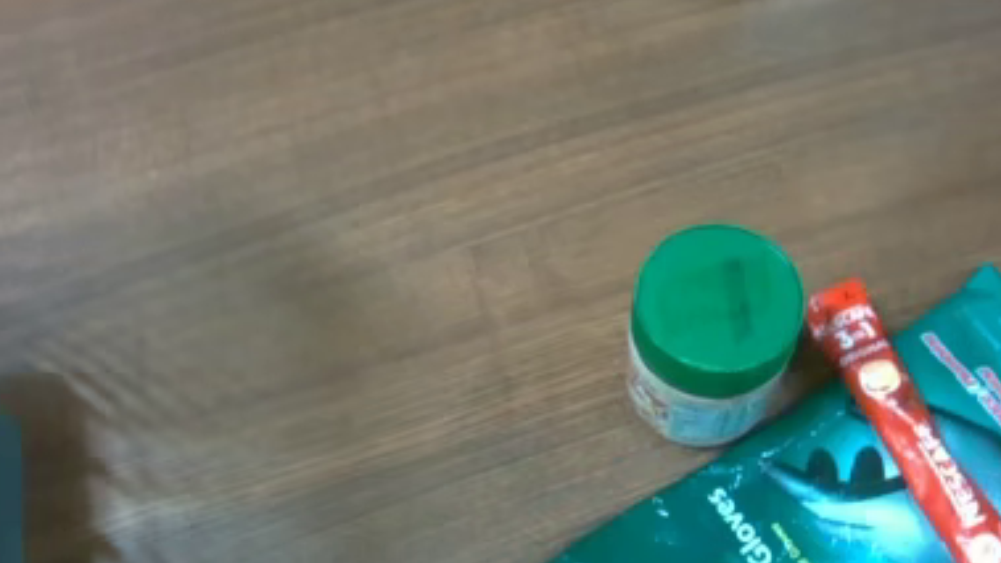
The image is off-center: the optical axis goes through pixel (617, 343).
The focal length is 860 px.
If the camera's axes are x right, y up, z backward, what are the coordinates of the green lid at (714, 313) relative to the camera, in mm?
(37, 11, -324)
